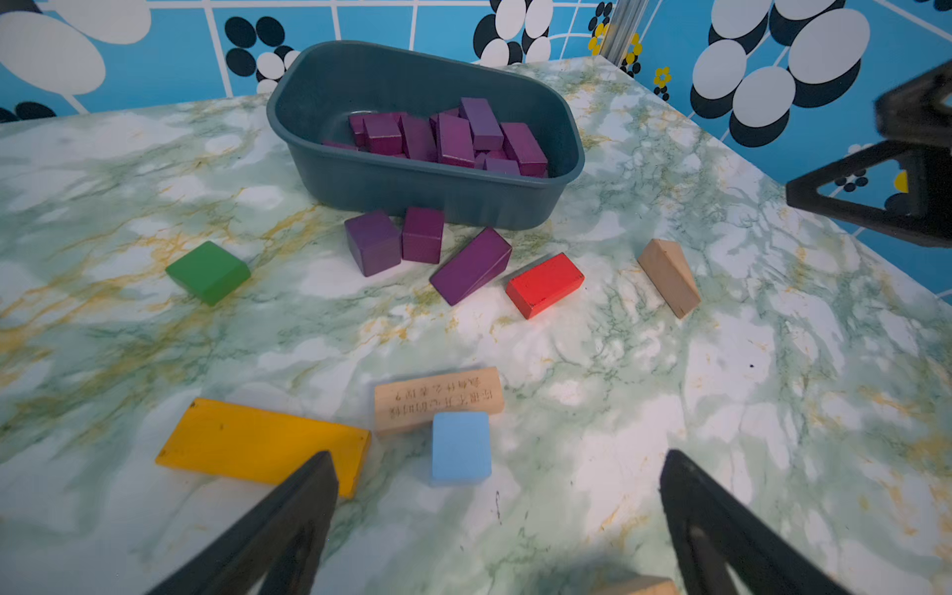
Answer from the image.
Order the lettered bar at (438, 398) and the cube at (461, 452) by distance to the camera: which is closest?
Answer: cube
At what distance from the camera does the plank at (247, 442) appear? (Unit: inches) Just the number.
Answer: 6.5
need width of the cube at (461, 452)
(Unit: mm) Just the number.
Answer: 31
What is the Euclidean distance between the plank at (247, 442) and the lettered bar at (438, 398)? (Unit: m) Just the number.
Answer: 0.096
